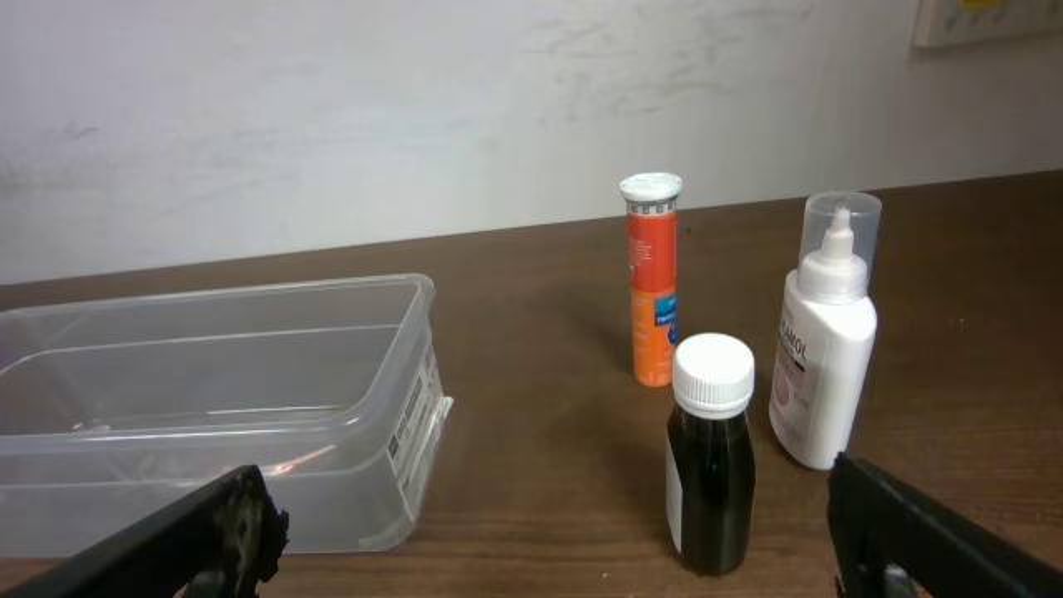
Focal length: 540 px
Q: If someone viewed this photo upside down, would the dark bottle at (710, 465) look higher than the white cap at (715, 371) to them?
A: Yes.
Q: Which is horizontally closer to the image's left edge, the orange tube or the white bottle at (827, 324)?
A: The orange tube.
Q: Bucketing x into two bins where bin 0 is the right half, which does the white cap at (715, 371) fall in, column 0 or column 1?
A: Column 0.
Q: Would the orange tube lead if the orange tube and the white cap at (715, 371) got reeled in toward the camera together?
A: No.
Q: If this photo were rotated 180 degrees, which side would the dark bottle at (710, 465) be on, left or right?
A: Left.
Q: Suppose someone rolled the orange tube directly at the white bottle at (827, 324). Would it head toward the right or left of the photo?
A: Right.
